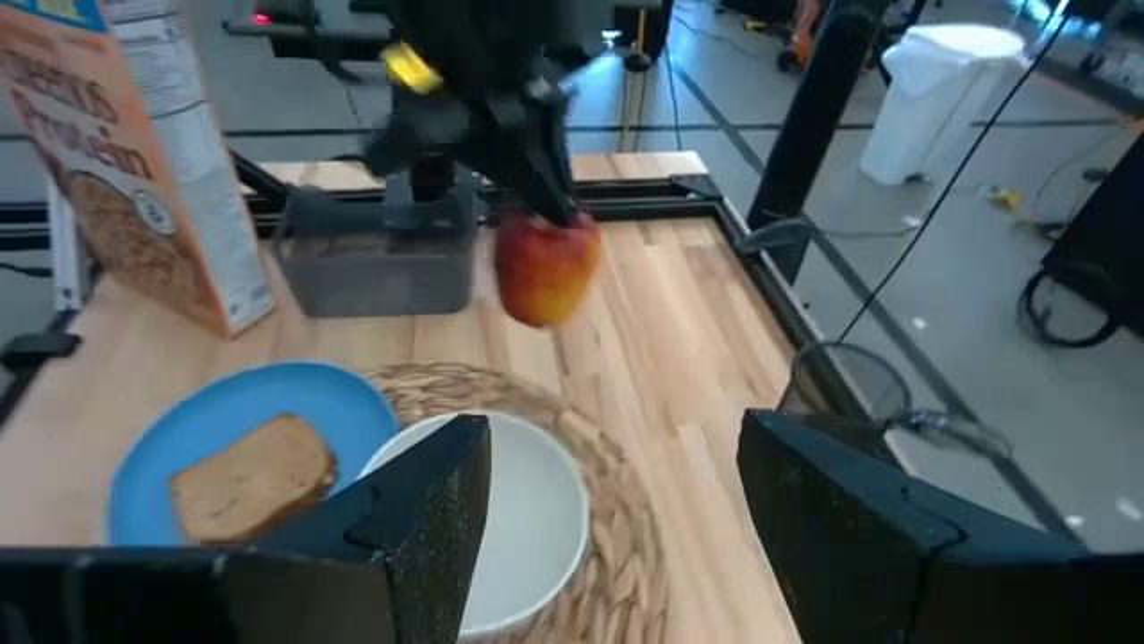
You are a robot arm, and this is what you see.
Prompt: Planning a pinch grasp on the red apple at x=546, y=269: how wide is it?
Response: About 6.8 cm.

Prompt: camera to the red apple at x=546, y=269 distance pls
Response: About 36.0 cm.

